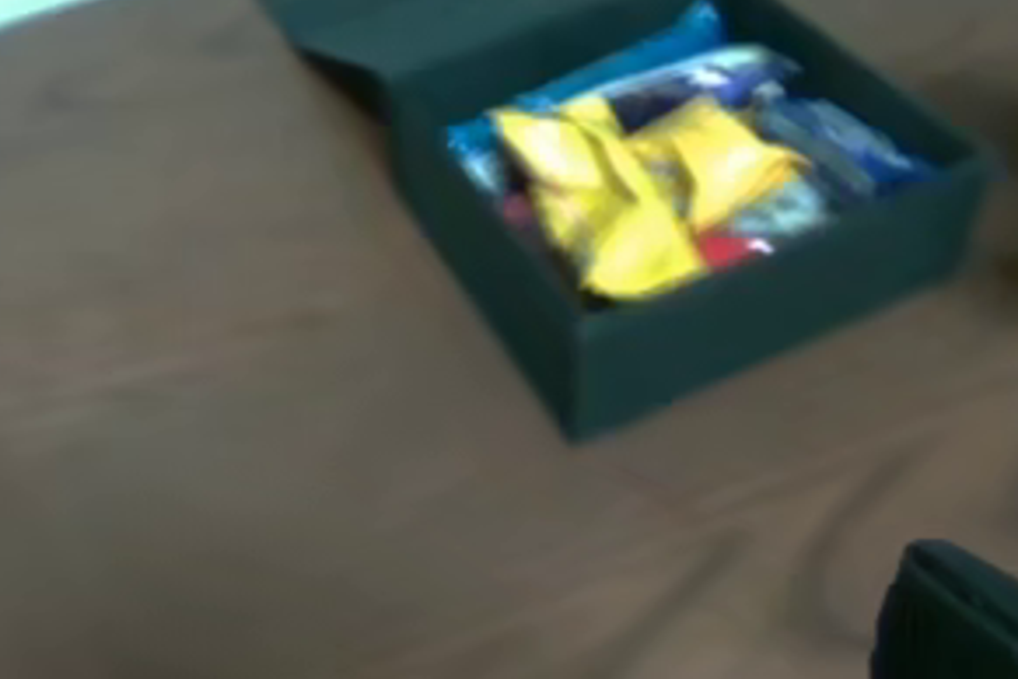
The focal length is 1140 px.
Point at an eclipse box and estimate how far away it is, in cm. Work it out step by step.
Location: (582, 1)
Opposite edges: (439, 247), (785, 3)
Size in the image = √((785 - 439)² + (247 - 3)²) = 423 px
Physical size ≈ 21.3 cm
Depth = focal length · physical size / size in the image = 1140 · 21.3 / 423 = 57.4 cm
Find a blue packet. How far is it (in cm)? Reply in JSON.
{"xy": [697, 33], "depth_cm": 58.8}
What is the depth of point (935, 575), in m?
0.086
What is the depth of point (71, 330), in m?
0.567
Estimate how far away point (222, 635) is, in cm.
44.0
